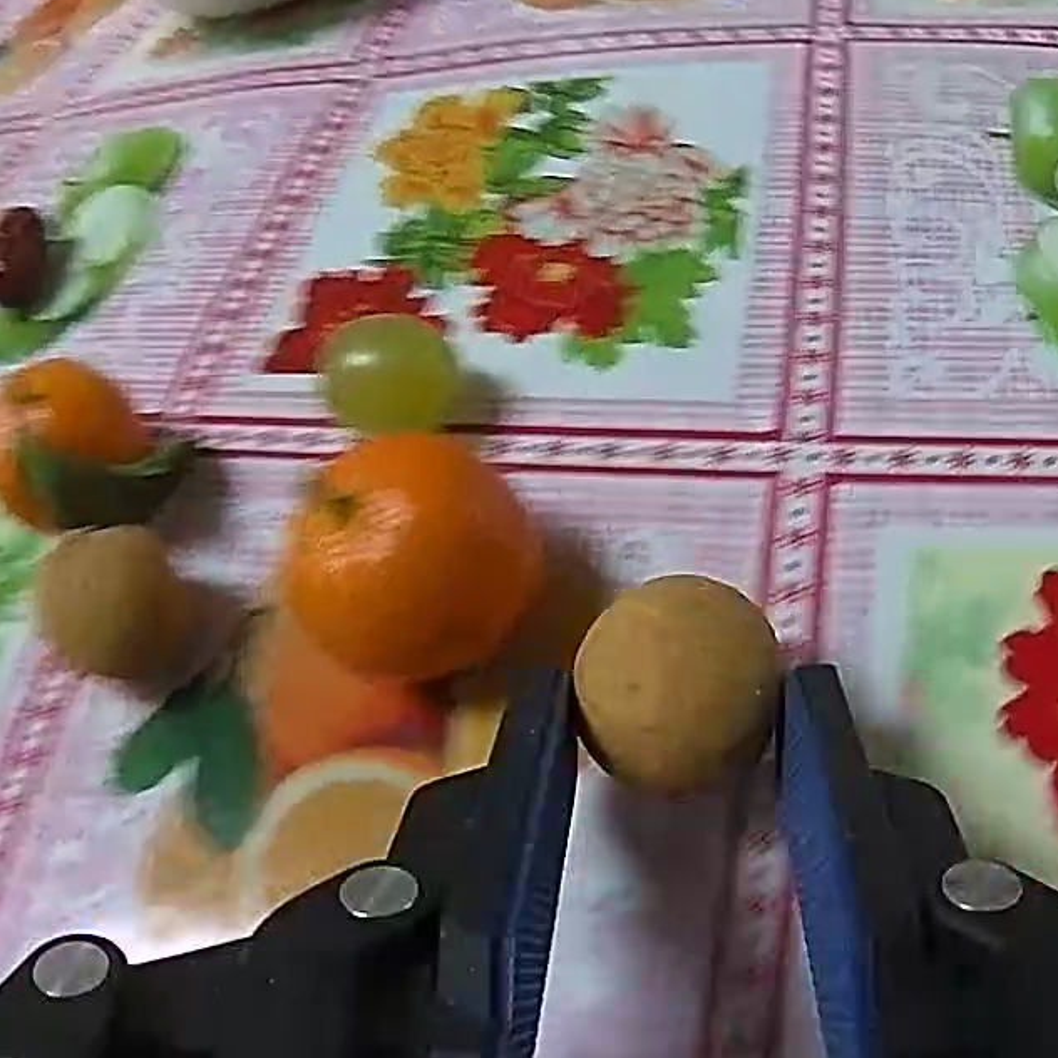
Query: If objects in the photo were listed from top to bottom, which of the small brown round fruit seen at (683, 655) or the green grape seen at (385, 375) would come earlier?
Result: The green grape.
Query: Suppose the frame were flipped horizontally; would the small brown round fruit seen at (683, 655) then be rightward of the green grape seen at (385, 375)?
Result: No.
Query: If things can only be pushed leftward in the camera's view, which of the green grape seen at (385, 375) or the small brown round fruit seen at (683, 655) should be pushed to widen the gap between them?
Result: The green grape.
